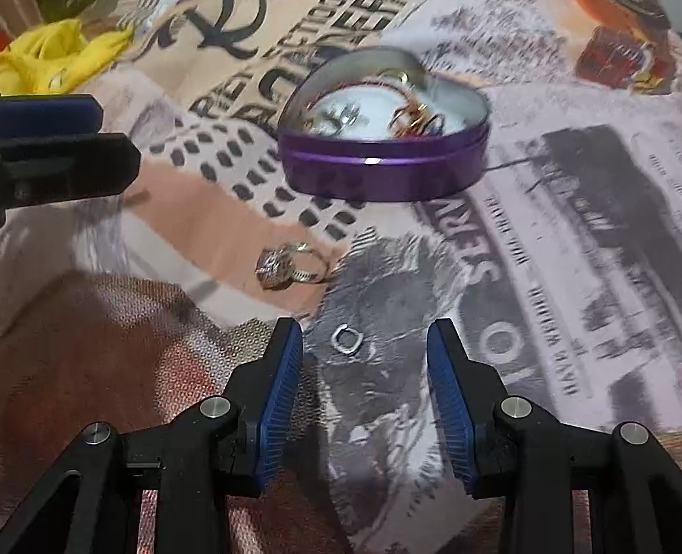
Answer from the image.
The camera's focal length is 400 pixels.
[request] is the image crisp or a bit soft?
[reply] A bit soft and grainy.
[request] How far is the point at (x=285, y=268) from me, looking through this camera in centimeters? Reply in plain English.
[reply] Depth: 16.3 cm.
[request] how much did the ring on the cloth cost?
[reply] Can't tell from the photo.
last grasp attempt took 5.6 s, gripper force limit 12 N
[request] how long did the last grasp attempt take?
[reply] The last grasp attempt took 5.6 s.
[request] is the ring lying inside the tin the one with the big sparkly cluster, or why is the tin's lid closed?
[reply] The tin isn't closed, it's open.
